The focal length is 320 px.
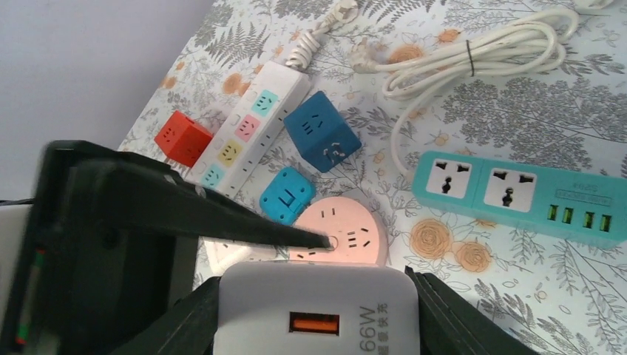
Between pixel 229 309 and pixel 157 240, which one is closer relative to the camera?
pixel 229 309

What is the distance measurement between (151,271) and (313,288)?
0.322 feet

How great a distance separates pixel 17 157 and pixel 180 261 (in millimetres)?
644

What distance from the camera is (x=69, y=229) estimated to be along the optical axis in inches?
4.09

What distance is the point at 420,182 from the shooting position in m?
0.302

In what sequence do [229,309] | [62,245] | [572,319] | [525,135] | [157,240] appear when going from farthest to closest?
1. [525,135]
2. [572,319]
3. [157,240]
4. [62,245]
5. [229,309]

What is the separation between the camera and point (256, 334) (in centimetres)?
7.8

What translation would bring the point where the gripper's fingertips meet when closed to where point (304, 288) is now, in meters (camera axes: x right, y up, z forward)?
(-0.004, 0.007, -0.017)

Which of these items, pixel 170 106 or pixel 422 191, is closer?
pixel 422 191

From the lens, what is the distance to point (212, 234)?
0.106m

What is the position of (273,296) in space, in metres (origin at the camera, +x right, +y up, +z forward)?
(-0.010, -0.029, 0.079)

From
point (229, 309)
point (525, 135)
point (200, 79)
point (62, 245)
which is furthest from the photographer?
point (200, 79)

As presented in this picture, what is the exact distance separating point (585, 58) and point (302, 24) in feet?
1.215

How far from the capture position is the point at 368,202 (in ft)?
1.154

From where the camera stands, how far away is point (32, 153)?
0.586 m

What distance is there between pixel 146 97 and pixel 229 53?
24.6 cm

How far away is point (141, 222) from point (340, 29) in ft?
1.432

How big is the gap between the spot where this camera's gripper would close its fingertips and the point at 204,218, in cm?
4.6

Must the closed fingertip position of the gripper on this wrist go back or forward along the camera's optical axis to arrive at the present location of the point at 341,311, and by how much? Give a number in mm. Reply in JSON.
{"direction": "back", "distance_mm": 19}

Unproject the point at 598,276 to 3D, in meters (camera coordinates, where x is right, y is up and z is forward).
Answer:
(0.220, -0.074, 0.243)

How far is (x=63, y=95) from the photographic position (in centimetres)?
58.1

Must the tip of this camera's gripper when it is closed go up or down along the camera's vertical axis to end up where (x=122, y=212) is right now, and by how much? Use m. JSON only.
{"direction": "up", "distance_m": 0.023}

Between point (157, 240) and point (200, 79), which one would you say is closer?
point (157, 240)

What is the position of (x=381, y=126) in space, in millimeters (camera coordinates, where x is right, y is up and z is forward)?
(79, 63, 375)

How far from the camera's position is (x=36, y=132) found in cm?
57.6

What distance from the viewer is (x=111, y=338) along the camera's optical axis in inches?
4.46

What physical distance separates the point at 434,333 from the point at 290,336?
34 millimetres
